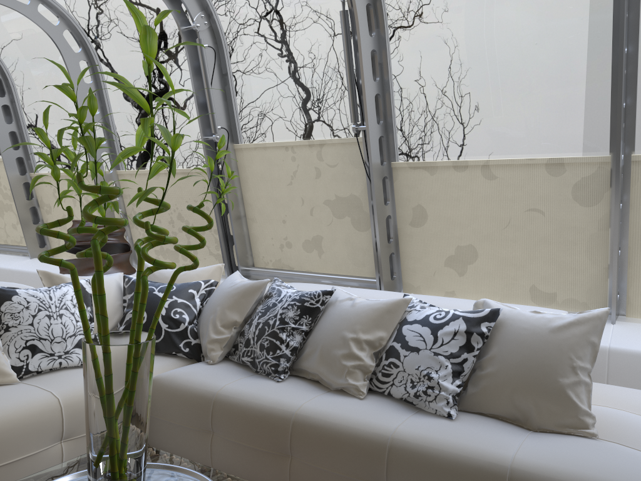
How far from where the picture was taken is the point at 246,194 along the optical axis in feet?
16.0

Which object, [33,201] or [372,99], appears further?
[33,201]

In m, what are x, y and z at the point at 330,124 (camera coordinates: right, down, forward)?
(0.08, -0.90, 4.32)

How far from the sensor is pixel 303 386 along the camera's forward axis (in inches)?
106

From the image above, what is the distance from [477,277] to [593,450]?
2046 mm

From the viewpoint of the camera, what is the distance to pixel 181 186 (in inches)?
207

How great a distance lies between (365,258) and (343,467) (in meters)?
2.34

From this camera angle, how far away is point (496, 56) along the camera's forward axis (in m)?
3.55

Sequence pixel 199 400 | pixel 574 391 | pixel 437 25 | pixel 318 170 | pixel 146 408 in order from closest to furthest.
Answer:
pixel 146 408
pixel 574 391
pixel 199 400
pixel 437 25
pixel 318 170

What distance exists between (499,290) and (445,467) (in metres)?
2.12

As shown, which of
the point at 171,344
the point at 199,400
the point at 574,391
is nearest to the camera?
the point at 574,391

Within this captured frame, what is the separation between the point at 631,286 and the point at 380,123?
1.96 metres

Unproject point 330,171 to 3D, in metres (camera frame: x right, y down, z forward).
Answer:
(0.08, -0.54, 4.37)

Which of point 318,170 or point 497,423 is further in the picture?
point 318,170

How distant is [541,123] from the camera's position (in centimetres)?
353

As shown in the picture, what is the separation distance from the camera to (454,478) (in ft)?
6.63

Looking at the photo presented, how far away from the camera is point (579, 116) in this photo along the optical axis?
3.41 m

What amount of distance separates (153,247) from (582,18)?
2.93m

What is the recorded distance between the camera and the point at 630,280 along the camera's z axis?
11.4 ft

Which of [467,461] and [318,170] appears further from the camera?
[318,170]

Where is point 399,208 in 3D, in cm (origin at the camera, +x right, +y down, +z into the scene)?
(59, -24, 415)

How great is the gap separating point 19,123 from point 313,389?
5.45m

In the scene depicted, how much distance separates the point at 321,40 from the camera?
415cm
